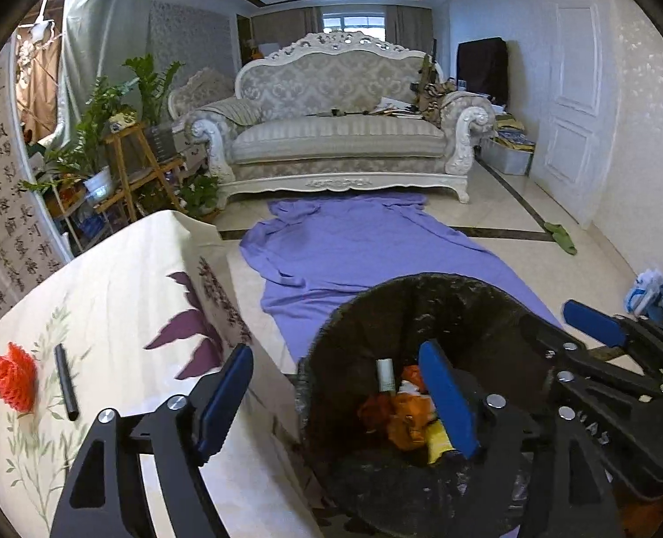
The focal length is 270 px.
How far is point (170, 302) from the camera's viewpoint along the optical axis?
7.62 inches

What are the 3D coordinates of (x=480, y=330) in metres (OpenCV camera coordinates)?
(0.180, 0.074, 0.287)

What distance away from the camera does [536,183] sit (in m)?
1.88

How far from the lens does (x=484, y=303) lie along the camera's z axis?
275 mm

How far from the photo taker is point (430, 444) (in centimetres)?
25.9

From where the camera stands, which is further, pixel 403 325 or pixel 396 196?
pixel 396 196

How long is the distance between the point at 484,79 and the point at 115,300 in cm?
355.9

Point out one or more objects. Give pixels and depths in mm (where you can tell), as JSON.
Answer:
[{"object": "black stick", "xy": [65, 380]}, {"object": "counter", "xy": [125, 290], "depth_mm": 211}]

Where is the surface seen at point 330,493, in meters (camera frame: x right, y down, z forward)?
(-0.002, 0.156, 0.140)

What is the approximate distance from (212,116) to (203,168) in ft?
4.08

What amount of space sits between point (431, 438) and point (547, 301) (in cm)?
103.8

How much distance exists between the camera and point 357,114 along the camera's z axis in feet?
4.94

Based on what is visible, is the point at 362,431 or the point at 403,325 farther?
the point at 403,325

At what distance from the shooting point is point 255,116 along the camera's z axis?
5.612 feet

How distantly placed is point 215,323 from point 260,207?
58.01 inches

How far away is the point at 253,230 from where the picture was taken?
141.7cm

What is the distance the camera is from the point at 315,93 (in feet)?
5.63

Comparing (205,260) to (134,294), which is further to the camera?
(205,260)
